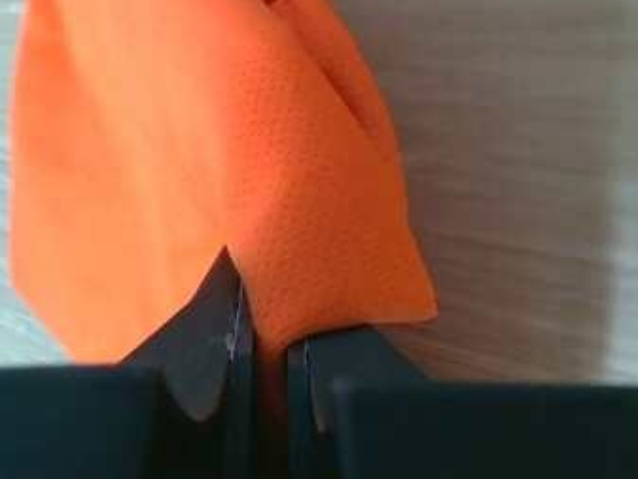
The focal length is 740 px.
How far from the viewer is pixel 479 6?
0.183 m

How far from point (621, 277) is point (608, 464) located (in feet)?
0.542

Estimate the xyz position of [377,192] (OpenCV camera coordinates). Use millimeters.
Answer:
(9, -7, 112)

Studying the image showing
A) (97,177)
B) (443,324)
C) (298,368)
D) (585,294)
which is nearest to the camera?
(298,368)

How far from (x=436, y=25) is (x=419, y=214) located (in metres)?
0.055

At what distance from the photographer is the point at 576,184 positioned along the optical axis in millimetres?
185

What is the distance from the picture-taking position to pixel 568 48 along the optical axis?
173 millimetres

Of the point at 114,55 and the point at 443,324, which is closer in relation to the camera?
the point at 114,55

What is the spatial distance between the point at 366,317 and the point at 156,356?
0.094ft

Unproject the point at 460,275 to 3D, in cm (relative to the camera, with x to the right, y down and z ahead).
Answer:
(4.0, 1.0, 21.5)

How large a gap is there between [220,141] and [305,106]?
0.015 metres

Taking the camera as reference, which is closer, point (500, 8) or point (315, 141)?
point (315, 141)

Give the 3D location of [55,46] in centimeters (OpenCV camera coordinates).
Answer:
(-8.9, -6.5, 24.3)

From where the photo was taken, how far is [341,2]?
206mm

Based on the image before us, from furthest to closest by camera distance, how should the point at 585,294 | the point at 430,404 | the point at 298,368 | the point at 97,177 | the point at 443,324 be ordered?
the point at 97,177 → the point at 443,324 → the point at 585,294 → the point at 298,368 → the point at 430,404

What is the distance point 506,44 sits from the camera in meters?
0.182

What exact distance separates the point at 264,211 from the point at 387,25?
4.39 inches

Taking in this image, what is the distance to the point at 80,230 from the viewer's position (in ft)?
0.854

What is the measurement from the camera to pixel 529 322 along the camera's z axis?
20.7cm

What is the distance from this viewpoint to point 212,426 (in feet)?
0.222

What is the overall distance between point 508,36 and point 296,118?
90mm

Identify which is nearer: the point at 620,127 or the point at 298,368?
the point at 298,368

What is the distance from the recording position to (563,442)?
0.034m
